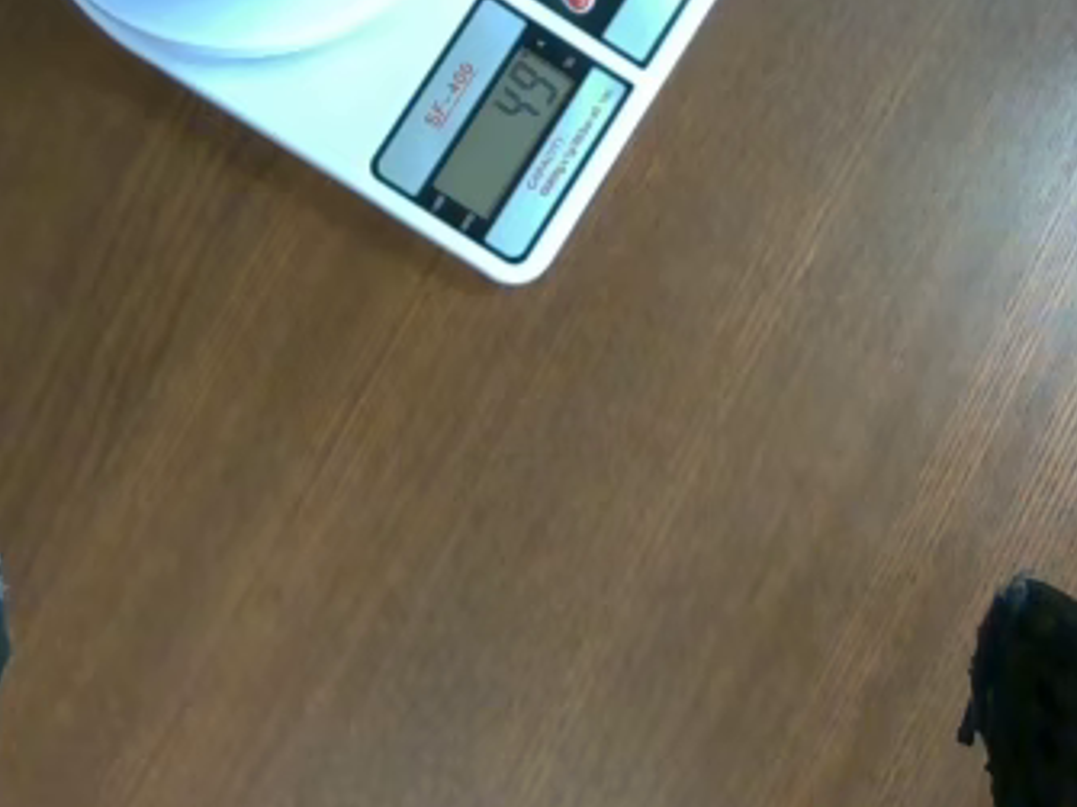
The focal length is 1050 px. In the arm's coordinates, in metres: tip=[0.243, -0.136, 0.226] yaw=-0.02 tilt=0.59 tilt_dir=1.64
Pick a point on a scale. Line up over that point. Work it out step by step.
Scale: pixel (445, 59)
Where the gripper would land: (541, 462)
Error right in the image ≈ -0.030 m
Error up in the image ≈ 0.123 m
Image right, in the arm's axes = (cos(yaw), sin(yaw)) = (cos(-0.02), sin(-0.02)) = (1.000, -0.020)
Image up, in the arm's axes = (-sin(yaw), cos(yaw)) = (0.020, 1.000)
Move = error right * image right + error up * image up = -0.030 * (1.000, -0.020) + 0.123 * (0.020, 1.000) = (-0.028, 0.124) m
Target = tip + move = (0.243, -0.136) + (-0.028, 0.124) = (0.215, -0.012) m
Distance to move = sqrt((-0.028)^2 + 0.124^2) = 0.127 m
Lined up to begin with (within 0.02 m)? 0.127 >= 0.02, so no
